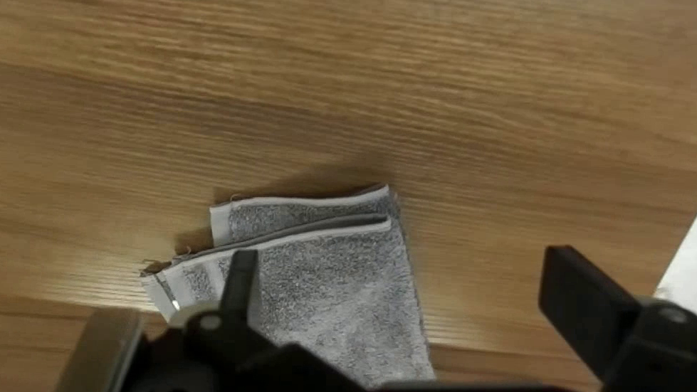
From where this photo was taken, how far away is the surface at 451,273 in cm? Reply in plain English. The surface at 451,273 appears at a camera distance of 41.4cm.
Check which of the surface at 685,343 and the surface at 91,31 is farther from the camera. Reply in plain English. Of the surface at 685,343 and the surface at 91,31, the camera is farther from the surface at 91,31.
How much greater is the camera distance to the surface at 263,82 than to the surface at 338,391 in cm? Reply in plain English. The surface at 263,82 sits deeper in the scene than the surface at 338,391, by 25.3cm.
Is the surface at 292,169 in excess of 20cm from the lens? Yes.
